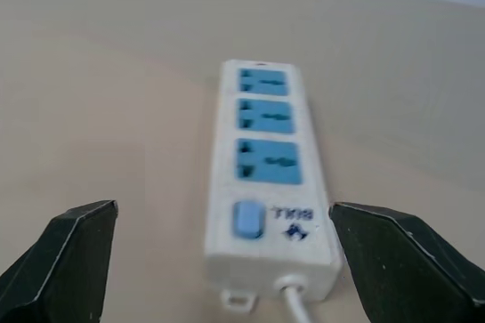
the power strip range from camera	6 in
